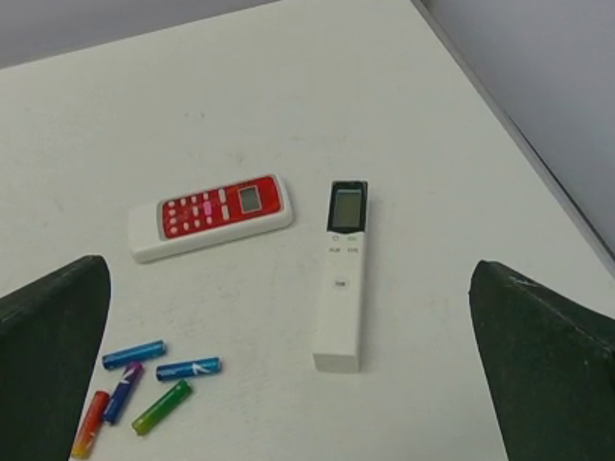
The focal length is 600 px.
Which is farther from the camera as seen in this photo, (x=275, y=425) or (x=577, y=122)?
(x=577, y=122)

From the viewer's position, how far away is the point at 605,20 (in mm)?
405

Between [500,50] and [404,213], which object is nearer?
[404,213]

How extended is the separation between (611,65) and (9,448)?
43.5cm

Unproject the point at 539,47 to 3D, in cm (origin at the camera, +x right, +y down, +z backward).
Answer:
(19.5, -15.4, -49.5)

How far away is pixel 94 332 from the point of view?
0.14 metres

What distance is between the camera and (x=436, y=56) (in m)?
0.59

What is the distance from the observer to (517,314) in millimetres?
119

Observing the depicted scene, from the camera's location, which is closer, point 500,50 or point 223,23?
point 500,50

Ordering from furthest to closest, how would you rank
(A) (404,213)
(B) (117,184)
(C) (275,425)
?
(B) (117,184)
(A) (404,213)
(C) (275,425)

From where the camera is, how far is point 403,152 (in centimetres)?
51.9

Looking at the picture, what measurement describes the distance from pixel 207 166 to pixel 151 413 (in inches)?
8.98

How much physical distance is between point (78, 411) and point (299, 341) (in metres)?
0.29

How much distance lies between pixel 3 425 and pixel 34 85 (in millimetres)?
626

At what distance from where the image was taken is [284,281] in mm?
451

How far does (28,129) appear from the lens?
59.4 cm

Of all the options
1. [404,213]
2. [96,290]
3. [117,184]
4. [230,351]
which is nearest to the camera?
[96,290]

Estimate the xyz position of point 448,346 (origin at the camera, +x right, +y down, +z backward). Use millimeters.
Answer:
(94, 77, -405)

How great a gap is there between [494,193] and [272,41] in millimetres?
303

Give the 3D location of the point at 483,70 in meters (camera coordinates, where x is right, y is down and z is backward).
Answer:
(0.181, -0.165, -0.609)

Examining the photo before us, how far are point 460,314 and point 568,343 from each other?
13.01 inches

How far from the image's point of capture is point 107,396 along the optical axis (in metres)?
0.40

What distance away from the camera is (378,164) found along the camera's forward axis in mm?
513
